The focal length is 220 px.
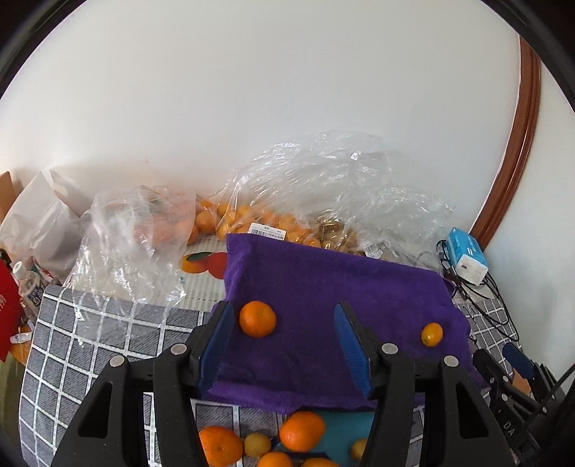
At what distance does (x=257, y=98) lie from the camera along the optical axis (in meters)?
0.297

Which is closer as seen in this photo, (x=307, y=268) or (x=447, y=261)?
(x=307, y=268)

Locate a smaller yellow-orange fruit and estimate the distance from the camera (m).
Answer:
[431,334], 0.235 m

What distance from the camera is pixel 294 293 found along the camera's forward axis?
288 mm

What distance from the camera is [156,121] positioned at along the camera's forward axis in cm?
29.4

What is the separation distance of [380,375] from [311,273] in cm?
24.7

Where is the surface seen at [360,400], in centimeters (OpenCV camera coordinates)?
(7.0, 13.9, 16.0)

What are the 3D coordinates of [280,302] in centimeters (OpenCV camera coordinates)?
(-0.4, 6.6, 27.3)

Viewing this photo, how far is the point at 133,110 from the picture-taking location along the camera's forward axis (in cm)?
26.9

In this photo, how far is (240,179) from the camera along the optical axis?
0.335 meters

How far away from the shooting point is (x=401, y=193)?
0.348 metres

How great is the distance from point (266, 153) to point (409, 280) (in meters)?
0.305

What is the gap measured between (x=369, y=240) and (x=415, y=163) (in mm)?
217

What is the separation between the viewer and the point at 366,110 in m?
0.314

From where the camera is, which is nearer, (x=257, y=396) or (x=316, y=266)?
(x=257, y=396)

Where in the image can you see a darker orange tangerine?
[258,318]

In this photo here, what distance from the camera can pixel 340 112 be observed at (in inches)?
12.52

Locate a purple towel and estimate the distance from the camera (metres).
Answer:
(323, 305), 0.281 metres

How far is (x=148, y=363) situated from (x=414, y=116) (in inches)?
19.60
